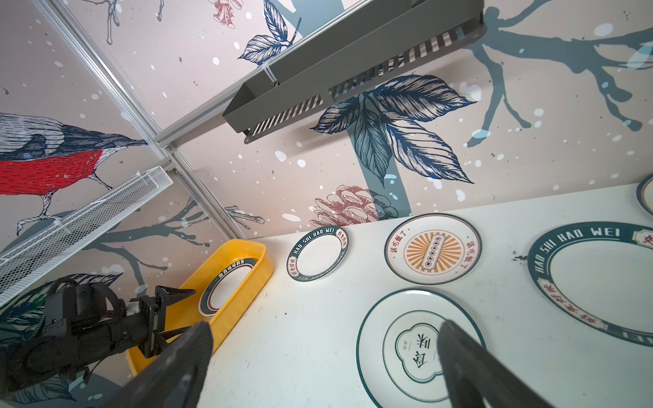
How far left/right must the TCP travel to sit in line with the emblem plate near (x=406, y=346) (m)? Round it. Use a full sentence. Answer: To line the gripper up with the emblem plate near (x=406, y=346), it needs to move 0.13 m to the right.
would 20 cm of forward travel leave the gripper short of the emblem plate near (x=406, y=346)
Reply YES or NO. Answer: NO
